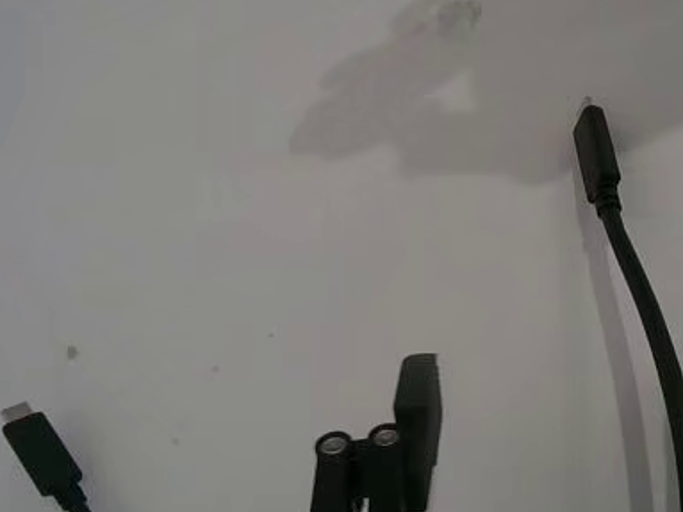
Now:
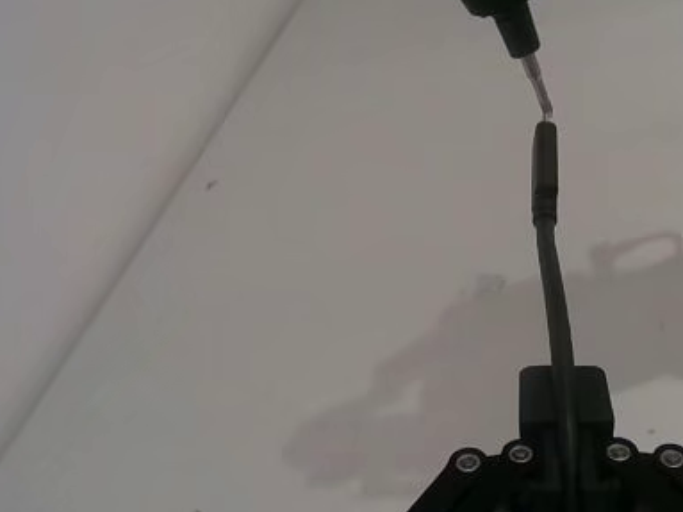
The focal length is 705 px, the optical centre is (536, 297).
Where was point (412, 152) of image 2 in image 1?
out of view
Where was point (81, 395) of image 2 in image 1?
out of view
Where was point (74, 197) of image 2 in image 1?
out of view
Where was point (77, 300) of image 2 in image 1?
out of view
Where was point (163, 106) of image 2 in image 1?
out of view
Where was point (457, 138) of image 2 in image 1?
out of view
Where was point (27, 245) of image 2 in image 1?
out of view
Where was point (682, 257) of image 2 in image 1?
out of view
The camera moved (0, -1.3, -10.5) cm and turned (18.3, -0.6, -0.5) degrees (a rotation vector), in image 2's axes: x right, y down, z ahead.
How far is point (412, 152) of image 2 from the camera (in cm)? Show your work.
Match in image 1: out of view, so can't triangulate
Depth by eye: about 48.1 cm
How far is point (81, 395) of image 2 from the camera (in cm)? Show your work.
Match in image 1: out of view, so can't triangulate
Depth by eye: about 42.2 cm
